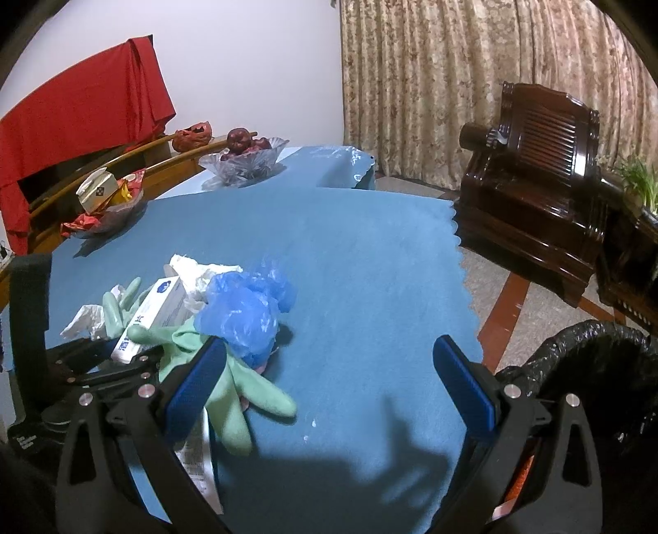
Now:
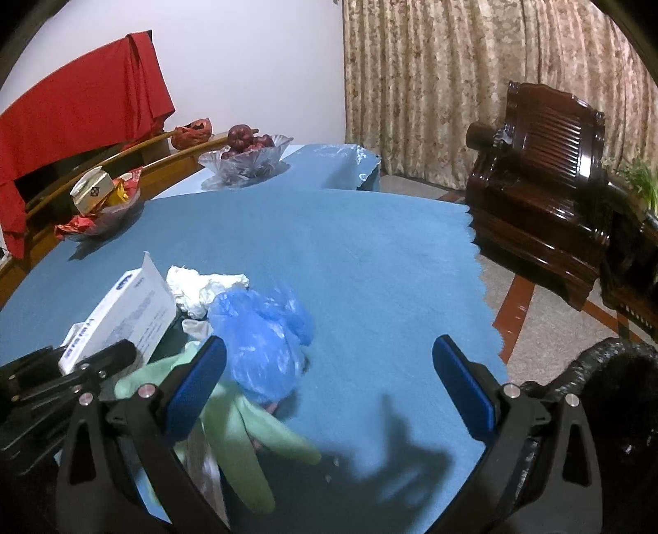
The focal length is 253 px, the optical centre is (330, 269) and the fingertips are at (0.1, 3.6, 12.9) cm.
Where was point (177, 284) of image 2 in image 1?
[178, 272]
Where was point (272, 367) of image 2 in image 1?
[255, 326]
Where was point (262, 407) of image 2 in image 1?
[251, 367]
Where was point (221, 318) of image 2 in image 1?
[216, 294]
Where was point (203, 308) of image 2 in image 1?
[199, 294]
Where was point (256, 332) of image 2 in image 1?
[244, 300]
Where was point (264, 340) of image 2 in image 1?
[251, 306]
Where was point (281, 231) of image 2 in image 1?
[276, 226]
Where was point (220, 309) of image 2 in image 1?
[216, 287]
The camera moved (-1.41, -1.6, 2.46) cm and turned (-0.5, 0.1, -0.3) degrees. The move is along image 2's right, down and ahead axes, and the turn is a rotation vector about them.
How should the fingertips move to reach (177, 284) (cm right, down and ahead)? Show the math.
Match in image 1: (178, 272)
Lens distortion: too large to triangulate
Depth ~ 22.3 cm
Right of the camera ~ -15.5 cm
Down from the camera ~ 1.5 cm
From the fingertips = (right, down, depth) - fingertips = (-15.5, 1.5, 22.3) - (0.1, 3.6, 12.9) = (-15.6, -2.1, 9.4) cm
Between the fingers? no
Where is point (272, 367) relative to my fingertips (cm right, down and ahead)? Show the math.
Match in image 1: (255, 326)
Lens distortion: too large to triangulate
Depth ~ 13.5 cm
Right of the camera ~ -3.4 cm
Down from the camera ~ 5.7 cm
From the fingertips = (right, down, depth) - fingertips = (-3.4, 5.7, 13.5) - (0.1, 3.6, 12.9) = (-3.5, 2.1, 0.6) cm
Between the fingers? no
